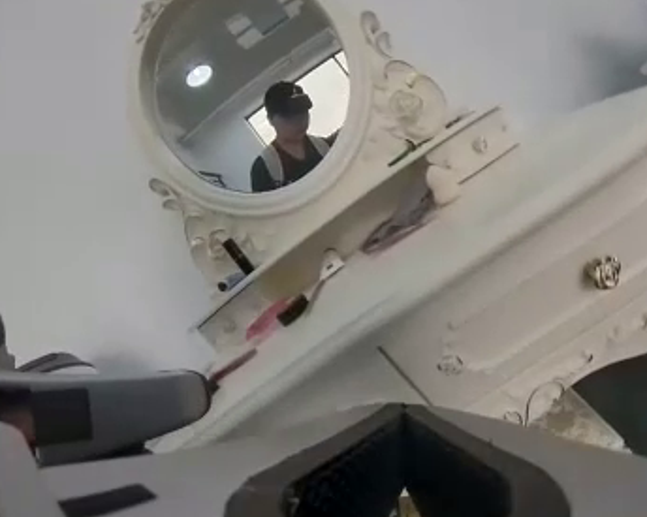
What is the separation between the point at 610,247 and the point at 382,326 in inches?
8.23

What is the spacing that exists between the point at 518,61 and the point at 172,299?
38.31 inches

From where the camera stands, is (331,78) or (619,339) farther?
(331,78)

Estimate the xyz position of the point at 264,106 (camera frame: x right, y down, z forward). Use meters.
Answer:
(-0.137, -0.323, 0.589)

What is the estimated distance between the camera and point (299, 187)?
587mm

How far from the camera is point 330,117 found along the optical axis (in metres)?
0.569

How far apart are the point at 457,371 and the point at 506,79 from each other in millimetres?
628

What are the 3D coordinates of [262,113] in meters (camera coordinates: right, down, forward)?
(-0.140, -0.306, 0.592)

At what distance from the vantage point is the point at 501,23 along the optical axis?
1.503 feet

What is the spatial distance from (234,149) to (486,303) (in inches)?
23.19

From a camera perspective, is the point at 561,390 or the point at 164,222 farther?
the point at 164,222

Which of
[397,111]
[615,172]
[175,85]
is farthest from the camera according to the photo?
[175,85]

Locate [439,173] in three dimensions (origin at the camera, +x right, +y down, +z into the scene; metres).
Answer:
(0.155, -0.119, 0.362)

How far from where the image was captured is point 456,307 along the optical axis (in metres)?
0.209

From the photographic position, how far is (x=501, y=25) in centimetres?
45.9

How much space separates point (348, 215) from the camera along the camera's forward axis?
0.520 m

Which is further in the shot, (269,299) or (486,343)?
(269,299)

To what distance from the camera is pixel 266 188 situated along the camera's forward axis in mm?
613

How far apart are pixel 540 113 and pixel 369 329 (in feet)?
2.132

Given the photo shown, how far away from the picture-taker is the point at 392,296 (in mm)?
207

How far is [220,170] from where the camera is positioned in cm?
61.8

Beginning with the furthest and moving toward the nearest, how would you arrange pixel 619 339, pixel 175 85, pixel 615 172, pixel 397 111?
pixel 175 85 → pixel 397 111 → pixel 619 339 → pixel 615 172

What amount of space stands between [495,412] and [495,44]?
715 millimetres
